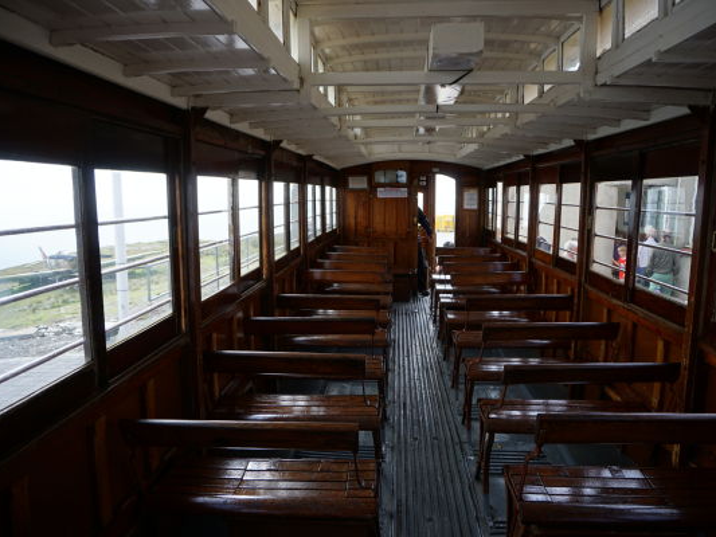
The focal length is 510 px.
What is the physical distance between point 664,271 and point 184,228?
4391mm

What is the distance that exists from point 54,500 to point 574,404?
383 cm

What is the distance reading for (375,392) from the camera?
594 cm

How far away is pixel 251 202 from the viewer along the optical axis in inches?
251

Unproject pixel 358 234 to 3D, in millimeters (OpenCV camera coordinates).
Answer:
(5, -894, 13278)

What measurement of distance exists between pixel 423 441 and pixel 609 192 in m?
3.74

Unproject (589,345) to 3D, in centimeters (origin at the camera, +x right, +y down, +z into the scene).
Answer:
(290, 97, 632)

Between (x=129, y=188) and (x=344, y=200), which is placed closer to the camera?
(x=129, y=188)

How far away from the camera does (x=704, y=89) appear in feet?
11.7

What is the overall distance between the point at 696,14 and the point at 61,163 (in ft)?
10.7

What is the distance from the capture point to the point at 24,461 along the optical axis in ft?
7.80

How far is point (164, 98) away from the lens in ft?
12.0

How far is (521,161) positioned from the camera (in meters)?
9.75

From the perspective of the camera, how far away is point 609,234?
6042 millimetres

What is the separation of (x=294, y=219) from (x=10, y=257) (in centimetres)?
637

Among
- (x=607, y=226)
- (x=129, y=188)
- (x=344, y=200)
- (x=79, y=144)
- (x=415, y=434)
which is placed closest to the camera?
(x=79, y=144)

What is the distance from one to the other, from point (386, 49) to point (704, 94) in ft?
11.9

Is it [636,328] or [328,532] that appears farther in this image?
[636,328]

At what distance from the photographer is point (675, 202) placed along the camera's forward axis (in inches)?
185

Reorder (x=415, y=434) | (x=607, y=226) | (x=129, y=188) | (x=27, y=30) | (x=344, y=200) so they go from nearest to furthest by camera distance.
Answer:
(x=27, y=30) → (x=129, y=188) → (x=415, y=434) → (x=607, y=226) → (x=344, y=200)

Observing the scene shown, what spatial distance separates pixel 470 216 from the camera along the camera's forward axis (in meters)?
13.6

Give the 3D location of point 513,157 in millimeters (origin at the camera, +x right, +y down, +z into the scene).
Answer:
(3016, -2143, 9762)

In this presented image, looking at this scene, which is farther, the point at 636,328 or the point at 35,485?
the point at 636,328
